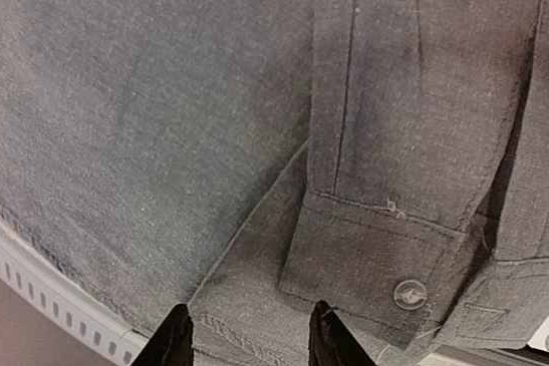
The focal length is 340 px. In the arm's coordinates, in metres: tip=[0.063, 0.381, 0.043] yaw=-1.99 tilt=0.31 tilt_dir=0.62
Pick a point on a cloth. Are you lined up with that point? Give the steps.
Cloth: at (135, 61)
Spot straight below the gripper: (268, 269)
Gap right in the image ≈ -0.045 m
Gap up in the image ≈ 0.073 m
Image right, in the arm's axes = (cos(yaw), sin(yaw)) = (cos(-1.99), sin(-1.99)) = (-0.407, -0.913)
Image up, in the arm's axes = (-sin(yaw), cos(yaw)) = (0.913, -0.407)
Move = gap right × image right + gap up × image up = -0.045 × (-0.407, -0.913) + 0.073 × (0.913, -0.407) = (0.085, 0.011) m
Target = tip + move = (0.063, 0.381) + (0.085, 0.011) = (0.148, 0.392) m
Length of the move = √(0.085² + 0.011²) = 0.086 m
Lined up (within 0.02 m)? 0.086 ≥ 0.02, so no
